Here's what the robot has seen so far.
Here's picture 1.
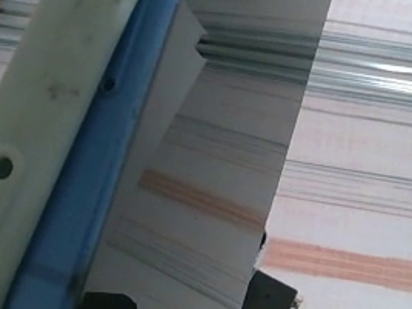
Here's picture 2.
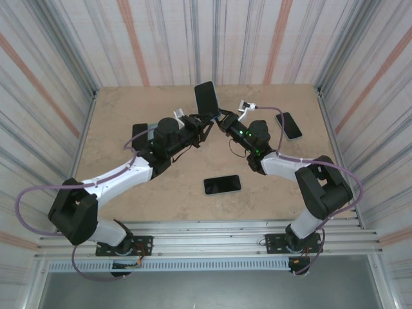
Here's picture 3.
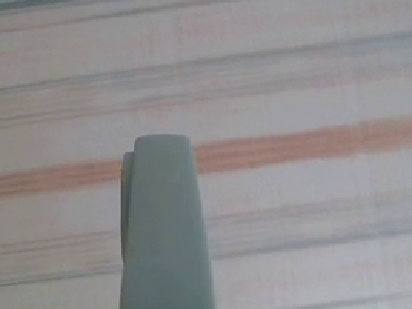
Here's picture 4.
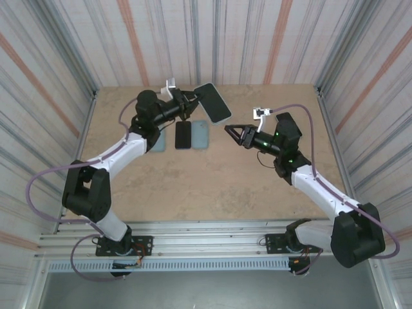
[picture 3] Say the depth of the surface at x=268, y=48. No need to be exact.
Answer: about 75 cm
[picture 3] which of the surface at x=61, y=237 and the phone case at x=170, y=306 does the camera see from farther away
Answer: the surface at x=61, y=237
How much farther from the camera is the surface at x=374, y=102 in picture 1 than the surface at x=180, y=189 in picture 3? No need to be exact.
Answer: 70 cm
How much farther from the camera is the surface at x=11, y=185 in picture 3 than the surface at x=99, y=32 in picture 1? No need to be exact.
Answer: 63 cm
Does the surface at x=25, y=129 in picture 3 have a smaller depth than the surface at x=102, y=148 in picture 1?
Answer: nope
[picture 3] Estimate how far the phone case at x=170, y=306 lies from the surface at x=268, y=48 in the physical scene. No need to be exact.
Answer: about 70 cm
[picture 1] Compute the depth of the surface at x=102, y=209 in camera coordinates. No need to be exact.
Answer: about 8 cm
